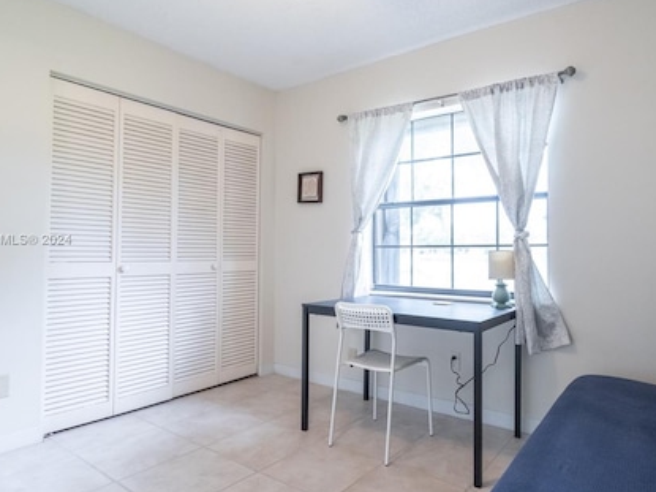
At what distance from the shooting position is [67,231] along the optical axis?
273 centimetres

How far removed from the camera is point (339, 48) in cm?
299

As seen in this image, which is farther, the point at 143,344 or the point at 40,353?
the point at 143,344

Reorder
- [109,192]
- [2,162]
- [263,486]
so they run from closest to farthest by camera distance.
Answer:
1. [263,486]
2. [2,162]
3. [109,192]

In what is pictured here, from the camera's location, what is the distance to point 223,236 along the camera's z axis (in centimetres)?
353

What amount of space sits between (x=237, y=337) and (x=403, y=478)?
200 centimetres

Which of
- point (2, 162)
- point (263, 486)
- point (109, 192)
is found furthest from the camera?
point (109, 192)

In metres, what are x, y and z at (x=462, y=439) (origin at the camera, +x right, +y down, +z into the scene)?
(0.80, 1.13, 2.38)

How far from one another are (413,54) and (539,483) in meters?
2.75

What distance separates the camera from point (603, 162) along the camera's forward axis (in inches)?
84.4

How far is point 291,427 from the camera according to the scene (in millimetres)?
2630

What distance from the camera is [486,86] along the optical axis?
8.37ft

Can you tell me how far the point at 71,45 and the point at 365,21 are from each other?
1793 millimetres

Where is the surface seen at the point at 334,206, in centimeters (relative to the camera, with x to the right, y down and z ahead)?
(7, -32, 341)

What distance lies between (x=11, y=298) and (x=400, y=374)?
2.39 meters

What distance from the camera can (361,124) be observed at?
317cm

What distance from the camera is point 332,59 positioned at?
318 cm

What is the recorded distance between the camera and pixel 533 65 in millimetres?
2387

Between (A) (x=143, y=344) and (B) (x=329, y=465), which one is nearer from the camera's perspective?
(B) (x=329, y=465)

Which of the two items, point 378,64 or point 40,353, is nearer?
point 40,353

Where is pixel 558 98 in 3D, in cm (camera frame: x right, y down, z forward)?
(136, -86, 229)

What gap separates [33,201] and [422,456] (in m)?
2.59

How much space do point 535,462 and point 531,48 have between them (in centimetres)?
228
